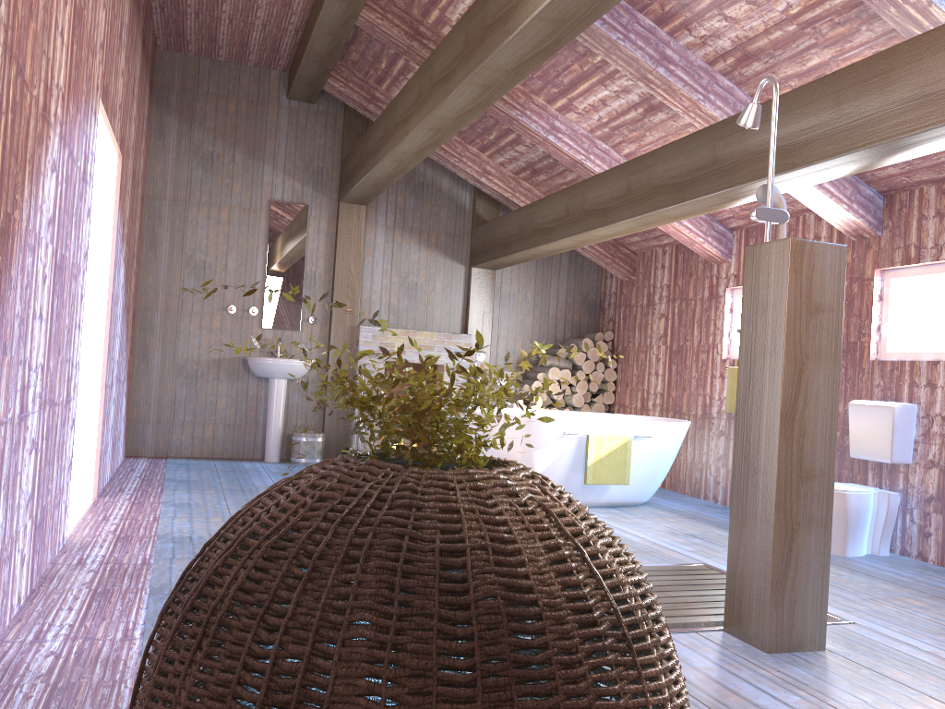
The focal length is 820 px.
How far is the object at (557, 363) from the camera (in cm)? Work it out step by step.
Endpoints: (545, 364), (573, 366)
Real size ≈ 28.1 cm
Size in pixels = √((573 - 545)² + (366 - 364)²) = 28 px
Depth = focal length × real size / size in pixels = 820 × 28.1 / 28 = 822.9 cm
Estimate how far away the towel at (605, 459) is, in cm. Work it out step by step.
Endpoints: (608, 435), (608, 484)
Real size ≈ 34.6 cm
Size in pixels = 484 - 435 = 49 px
Depth = focal length × real size / size in pixels = 820 × 34.6 / 49 = 579.0 cm
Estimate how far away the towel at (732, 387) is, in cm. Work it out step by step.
Endpoints: (733, 366), (730, 413)
Real size ≈ 35.9 cm
Size in pixels = √((733 - 730)² + (413 - 366)²) = 47 px
Depth = focal length × real size / size in pixels = 820 × 35.9 / 47 = 626.3 cm
